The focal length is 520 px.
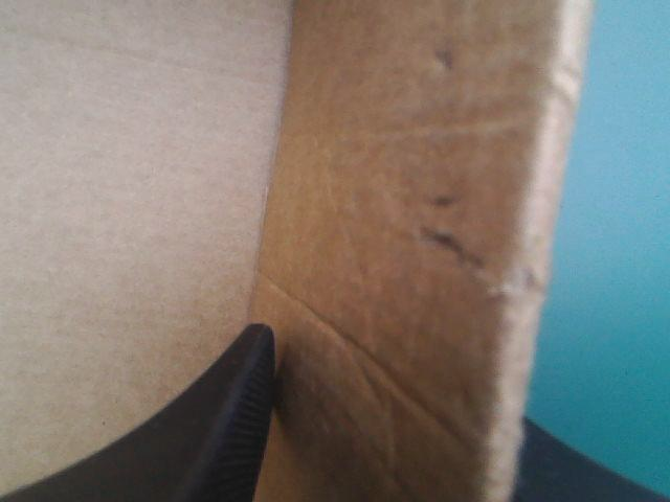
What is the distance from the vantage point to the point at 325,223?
10.3cm

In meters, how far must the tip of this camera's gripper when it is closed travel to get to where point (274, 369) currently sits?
0.02

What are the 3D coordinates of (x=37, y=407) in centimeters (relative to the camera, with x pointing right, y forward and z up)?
(-8.8, 15.4, -5.4)

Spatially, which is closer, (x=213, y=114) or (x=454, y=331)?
(x=454, y=331)

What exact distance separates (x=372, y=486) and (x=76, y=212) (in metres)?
0.12

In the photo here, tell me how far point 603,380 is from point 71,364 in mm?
158

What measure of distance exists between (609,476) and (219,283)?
0.11m

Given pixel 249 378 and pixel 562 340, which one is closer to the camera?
pixel 249 378

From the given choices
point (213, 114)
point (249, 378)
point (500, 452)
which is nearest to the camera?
point (500, 452)

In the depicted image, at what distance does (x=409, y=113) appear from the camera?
0.248ft

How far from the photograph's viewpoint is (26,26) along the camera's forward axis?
150mm

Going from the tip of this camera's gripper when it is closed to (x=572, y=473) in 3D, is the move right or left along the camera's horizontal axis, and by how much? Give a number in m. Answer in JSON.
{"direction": "right", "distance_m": 0.029}

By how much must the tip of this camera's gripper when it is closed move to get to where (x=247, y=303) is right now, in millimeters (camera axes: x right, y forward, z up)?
(-27, 31, 9)

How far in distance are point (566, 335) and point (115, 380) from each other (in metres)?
0.13

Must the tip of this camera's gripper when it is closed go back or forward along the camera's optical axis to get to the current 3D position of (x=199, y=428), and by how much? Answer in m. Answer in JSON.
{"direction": "back", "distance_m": 0.046}

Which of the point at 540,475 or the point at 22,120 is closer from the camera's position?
the point at 540,475

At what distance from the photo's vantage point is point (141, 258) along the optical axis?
0.15 meters

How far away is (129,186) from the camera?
0.497ft

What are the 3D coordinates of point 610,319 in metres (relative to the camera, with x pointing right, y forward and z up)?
(0.082, 0.155, -0.028)

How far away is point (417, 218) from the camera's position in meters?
0.07

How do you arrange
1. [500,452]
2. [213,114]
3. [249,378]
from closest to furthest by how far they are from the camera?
1. [500,452]
2. [249,378]
3. [213,114]

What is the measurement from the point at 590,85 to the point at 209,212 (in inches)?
4.59

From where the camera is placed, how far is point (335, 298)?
0.09m

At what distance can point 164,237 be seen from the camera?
0.499 feet

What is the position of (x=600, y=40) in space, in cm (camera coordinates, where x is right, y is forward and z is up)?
(7.7, 15.0, 5.4)

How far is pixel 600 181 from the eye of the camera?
15.2 centimetres

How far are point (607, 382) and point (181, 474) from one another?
0.451 ft
